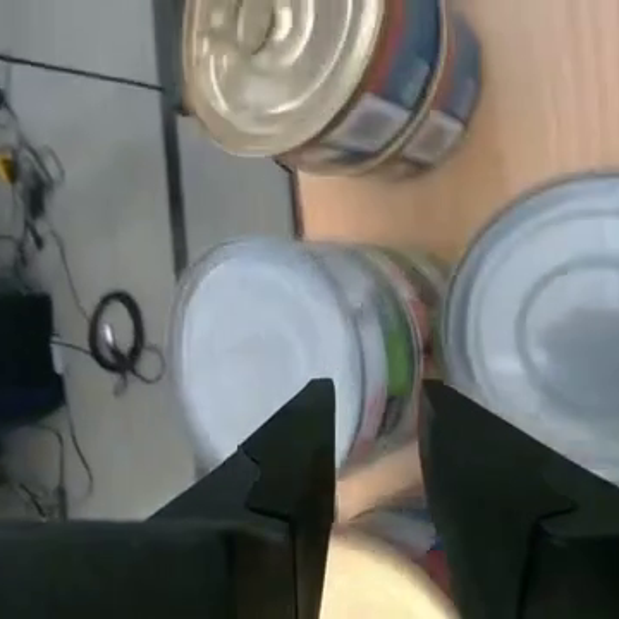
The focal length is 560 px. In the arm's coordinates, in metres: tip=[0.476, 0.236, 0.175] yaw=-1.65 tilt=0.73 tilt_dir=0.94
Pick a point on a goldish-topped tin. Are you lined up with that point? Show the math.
Goldish-topped tin: pixel (284, 69)
Going straight down, the gripper lands at: (560, 365)
Error right in the image: about -0.062 m
Error up in the image: about 0.101 m
Image right, in the arm's axes = (cos(yaw), sin(yaw)) = (cos(-1.65), sin(-1.65)) = (-0.079, -0.997)
Image up, in the arm's axes = (-sin(yaw), cos(yaw)) = (0.997, -0.079)
Move = error right * image right + error up * image up = -0.062 * (-0.079, -0.997) + 0.101 * (0.997, -0.079) = (0.106, 0.054) m
Goal = tip + move = (0.476, 0.236) + (0.106, 0.054) = (0.582, 0.290) m
Distance to move = sqrt(0.106^2 + 0.054^2) = 0.119 m
Lined up (within 0.02 m)? 0.119 >= 0.02, so no
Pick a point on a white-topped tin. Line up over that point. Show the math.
White-topped tin: pixel (260, 372)
Going straight down, the gripper lands at: (560, 365)
Error right in the image: about -0.065 m
Error up in the image: about 0.002 m
Image right, in the arm's axes = (cos(yaw), sin(yaw)) = (cos(-1.65), sin(-1.65)) = (-0.079, -0.997)
Image up, in the arm's axes = (-sin(yaw), cos(yaw)) = (0.997, -0.079)
Move = error right * image right + error up * image up = -0.065 * (-0.079, -0.997) + 0.002 * (0.997, -0.079) = (0.007, 0.065) m
Goal = tip + move = (0.476, 0.236) + (0.007, 0.065) = (0.483, 0.301) m
Distance to move = sqrt(0.007^2 + 0.065^2) = 0.065 m
Lined up to begin with (within 0.02 m)? 0.065 >= 0.02, so no
